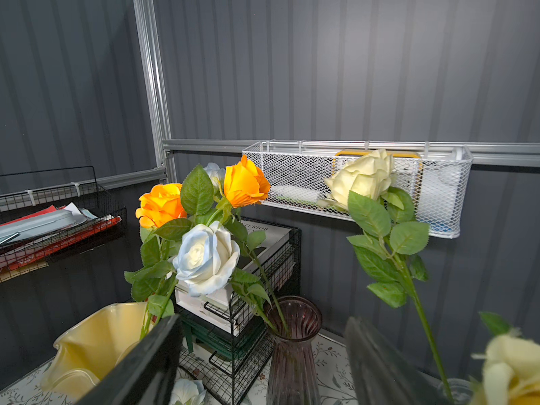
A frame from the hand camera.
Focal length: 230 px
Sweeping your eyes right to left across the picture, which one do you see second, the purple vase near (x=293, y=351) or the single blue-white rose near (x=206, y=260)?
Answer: the single blue-white rose
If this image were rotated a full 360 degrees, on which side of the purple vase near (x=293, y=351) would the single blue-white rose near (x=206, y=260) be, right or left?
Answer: left
